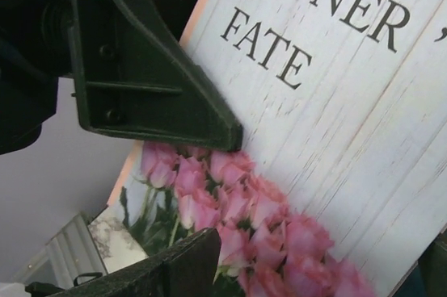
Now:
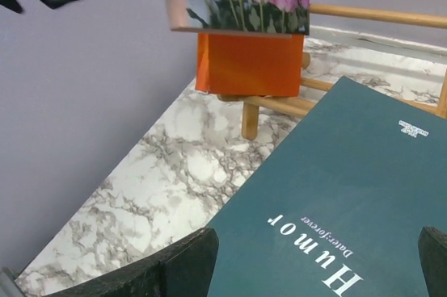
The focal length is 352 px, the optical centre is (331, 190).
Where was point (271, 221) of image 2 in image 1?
hidden
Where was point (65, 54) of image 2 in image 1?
hidden
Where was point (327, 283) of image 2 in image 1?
out of view
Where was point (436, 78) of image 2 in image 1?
out of view
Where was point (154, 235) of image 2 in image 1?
hidden
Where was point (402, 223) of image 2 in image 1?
out of view
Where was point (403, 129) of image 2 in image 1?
out of view
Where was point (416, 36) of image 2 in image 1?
out of view
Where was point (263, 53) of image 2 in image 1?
hidden
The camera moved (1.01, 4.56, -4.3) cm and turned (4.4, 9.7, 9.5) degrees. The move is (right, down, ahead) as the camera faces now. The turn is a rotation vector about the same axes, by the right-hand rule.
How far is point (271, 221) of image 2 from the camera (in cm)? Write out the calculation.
Match in image 1: hidden, so can't triangulate
Depth ≈ 25.6 cm
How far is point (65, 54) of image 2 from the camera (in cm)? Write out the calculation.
Match in image 1: hidden, so can't triangulate
Depth ≈ 60.8 cm
